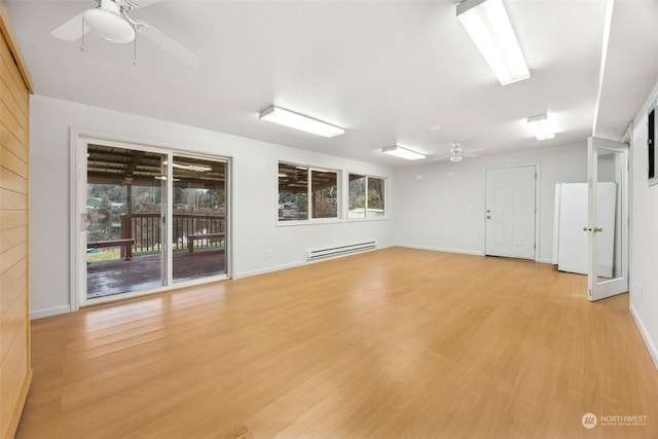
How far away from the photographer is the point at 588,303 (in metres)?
3.23

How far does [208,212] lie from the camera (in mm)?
4340

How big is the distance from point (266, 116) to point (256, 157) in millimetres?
1500

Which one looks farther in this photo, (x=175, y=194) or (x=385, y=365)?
(x=175, y=194)

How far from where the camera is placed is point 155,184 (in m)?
3.77

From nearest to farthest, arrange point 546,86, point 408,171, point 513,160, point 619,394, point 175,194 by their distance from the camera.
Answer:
point 619,394 → point 546,86 → point 175,194 → point 513,160 → point 408,171

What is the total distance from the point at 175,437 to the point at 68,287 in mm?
2724

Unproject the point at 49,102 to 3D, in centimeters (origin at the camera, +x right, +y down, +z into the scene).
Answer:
(-299, -125, 293)

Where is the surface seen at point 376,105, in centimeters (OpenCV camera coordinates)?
(56, -133, 318)

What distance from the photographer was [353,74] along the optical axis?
2449mm

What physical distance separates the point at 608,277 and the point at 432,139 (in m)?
3.18

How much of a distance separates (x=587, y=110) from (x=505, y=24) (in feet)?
8.60

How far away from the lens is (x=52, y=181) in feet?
9.71

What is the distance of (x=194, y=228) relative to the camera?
431 cm

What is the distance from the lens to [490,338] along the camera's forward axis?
2389mm

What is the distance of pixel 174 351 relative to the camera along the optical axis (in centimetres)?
222

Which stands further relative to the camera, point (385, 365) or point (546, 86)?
point (546, 86)

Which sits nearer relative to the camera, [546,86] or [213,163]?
[546,86]

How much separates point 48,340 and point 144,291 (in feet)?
4.06

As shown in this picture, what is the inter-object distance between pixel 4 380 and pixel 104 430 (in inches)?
20.1

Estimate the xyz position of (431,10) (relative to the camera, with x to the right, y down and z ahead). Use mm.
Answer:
(624, -1274, 1669)

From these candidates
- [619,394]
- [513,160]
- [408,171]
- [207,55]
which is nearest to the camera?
[619,394]

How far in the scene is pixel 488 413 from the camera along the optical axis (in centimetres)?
152
